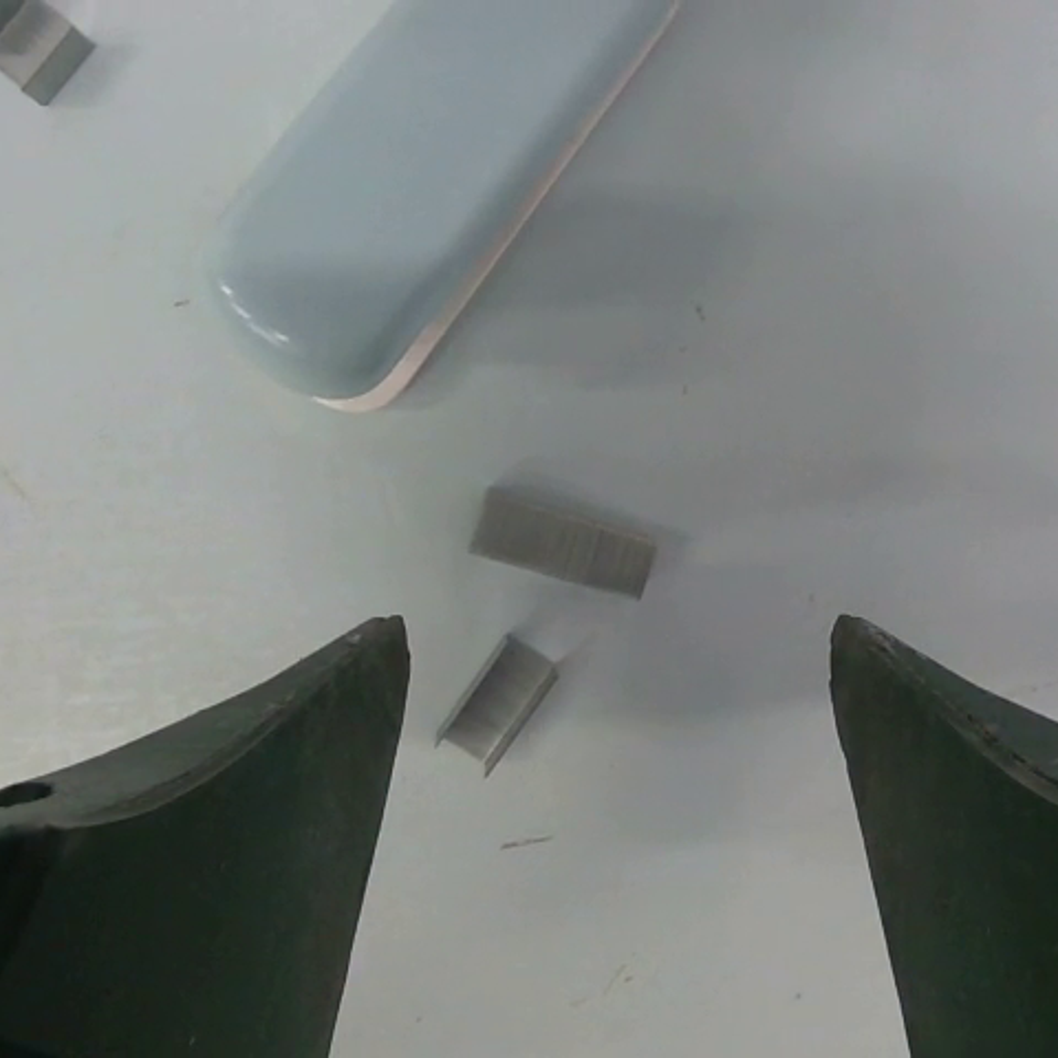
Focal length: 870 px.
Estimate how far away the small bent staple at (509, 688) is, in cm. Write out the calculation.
True size: about 2.6 cm
Edges: (465, 751), (536, 650)
Apparent size = sqrt((536 - 465)^2 + (751 - 650)^2) = 123 px
Distance = focal length * true size / apparent size = 870 * 2.6 / 123 = 18.4 cm
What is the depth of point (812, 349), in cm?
18.0
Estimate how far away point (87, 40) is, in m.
0.152
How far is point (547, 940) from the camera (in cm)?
18.6
